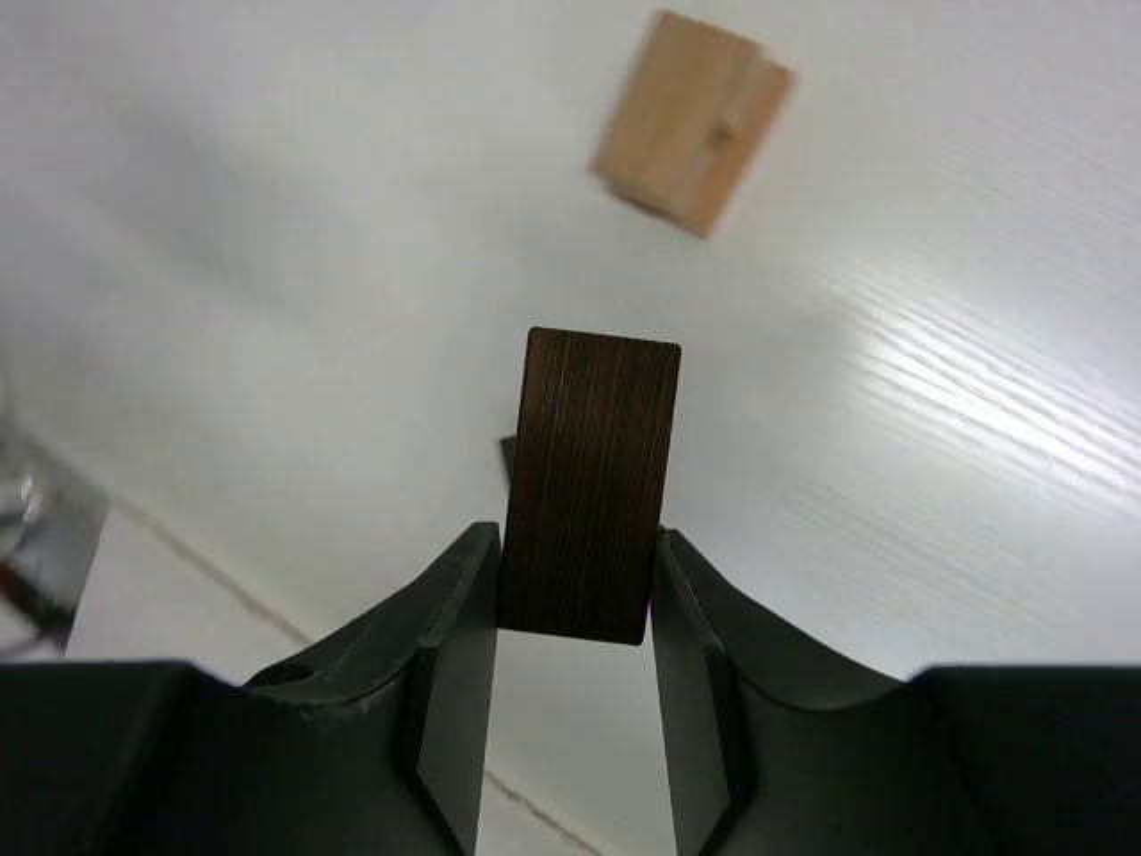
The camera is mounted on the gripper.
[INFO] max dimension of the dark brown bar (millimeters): 58
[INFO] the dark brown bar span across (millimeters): 29
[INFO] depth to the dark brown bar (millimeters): 133
